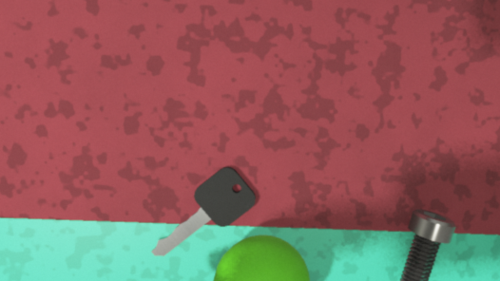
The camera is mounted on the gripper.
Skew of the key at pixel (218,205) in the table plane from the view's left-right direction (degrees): 39
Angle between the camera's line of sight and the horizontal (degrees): 82
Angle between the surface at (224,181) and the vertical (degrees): 90
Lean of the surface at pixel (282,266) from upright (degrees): 37
